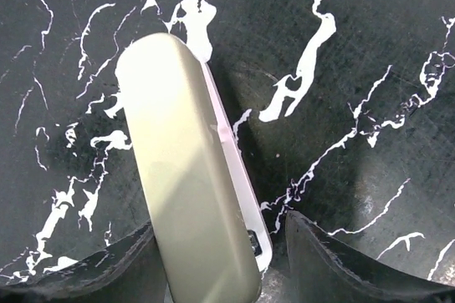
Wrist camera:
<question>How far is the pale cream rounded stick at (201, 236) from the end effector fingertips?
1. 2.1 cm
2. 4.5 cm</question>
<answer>2</answer>
